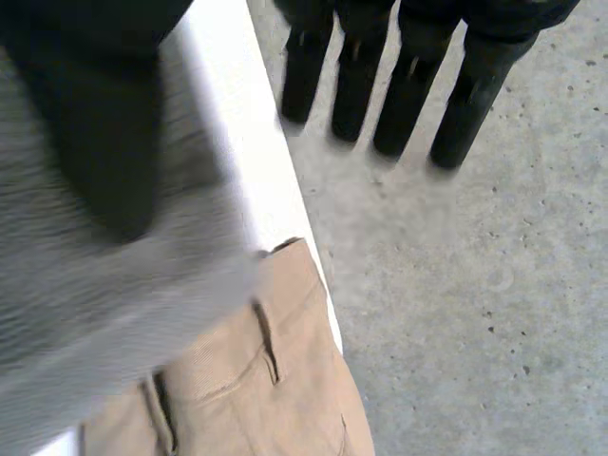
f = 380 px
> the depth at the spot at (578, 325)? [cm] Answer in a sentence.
From the look of it, the spot at (578, 325) is 48.1 cm from the camera.
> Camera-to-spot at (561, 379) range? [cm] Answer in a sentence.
The camera sees the spot at (561, 379) at a depth of 50.1 cm.
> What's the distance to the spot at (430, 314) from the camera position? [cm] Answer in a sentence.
Looking through the camera, the spot at (430, 314) is about 52.8 cm away.
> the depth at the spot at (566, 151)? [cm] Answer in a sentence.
The camera sees the spot at (566, 151) at a depth of 44.3 cm.
